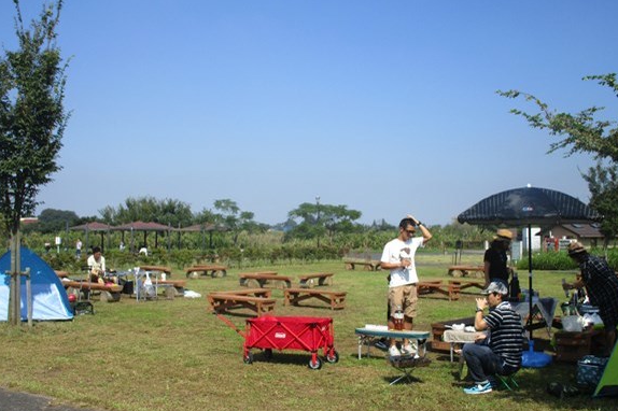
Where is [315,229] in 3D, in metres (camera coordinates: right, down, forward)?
(0.76, 2.62, 72.38)

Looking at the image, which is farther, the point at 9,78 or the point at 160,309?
the point at 160,309

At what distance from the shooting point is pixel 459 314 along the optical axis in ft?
45.8

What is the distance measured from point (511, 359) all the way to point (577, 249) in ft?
7.07

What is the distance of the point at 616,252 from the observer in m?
27.8

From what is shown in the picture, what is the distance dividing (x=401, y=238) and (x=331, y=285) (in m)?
13.0

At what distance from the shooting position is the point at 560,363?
871cm

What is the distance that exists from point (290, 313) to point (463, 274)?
1206cm

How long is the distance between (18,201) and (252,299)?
4828mm

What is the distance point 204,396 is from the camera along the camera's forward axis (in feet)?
23.5

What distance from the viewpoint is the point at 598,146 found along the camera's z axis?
6.77 meters

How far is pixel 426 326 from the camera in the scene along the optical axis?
12.5 m

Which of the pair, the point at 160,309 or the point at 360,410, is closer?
the point at 360,410

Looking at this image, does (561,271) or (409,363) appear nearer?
(409,363)

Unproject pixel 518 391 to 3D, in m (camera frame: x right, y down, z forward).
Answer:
(2.27, 2.02, 7.28)

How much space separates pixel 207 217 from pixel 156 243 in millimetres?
26910

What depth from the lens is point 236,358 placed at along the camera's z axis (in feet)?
30.6

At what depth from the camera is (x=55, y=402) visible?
6820 mm

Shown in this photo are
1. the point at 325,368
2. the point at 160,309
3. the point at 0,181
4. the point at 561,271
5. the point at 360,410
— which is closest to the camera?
the point at 360,410

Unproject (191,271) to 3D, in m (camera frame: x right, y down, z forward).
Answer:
(-4.33, 2.43, 24.56)

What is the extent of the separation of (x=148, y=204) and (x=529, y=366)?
57.6 meters

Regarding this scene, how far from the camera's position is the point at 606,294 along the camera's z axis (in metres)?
7.96

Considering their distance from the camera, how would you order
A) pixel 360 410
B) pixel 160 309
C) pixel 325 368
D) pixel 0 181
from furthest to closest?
pixel 160 309 → pixel 0 181 → pixel 325 368 → pixel 360 410
